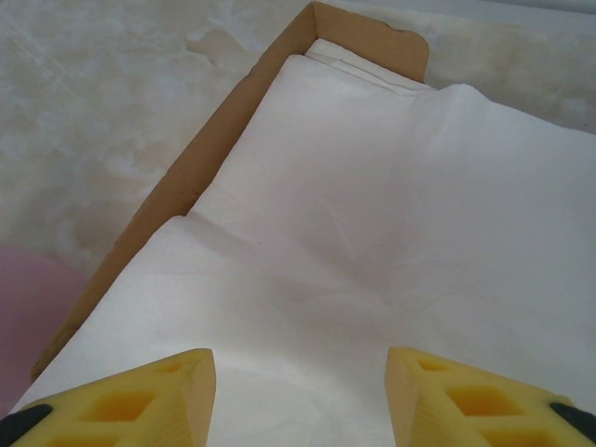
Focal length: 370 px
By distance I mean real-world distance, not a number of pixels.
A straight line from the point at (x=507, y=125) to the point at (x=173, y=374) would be 0.15 meters long.
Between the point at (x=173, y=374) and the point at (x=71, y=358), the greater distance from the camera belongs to the point at (x=71, y=358).
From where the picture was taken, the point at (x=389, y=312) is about 0.14 meters away.
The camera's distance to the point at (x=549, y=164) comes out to 0.15 meters.
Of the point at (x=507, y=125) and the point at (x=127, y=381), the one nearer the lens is the point at (x=127, y=381).
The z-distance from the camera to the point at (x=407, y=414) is 0.08 meters.
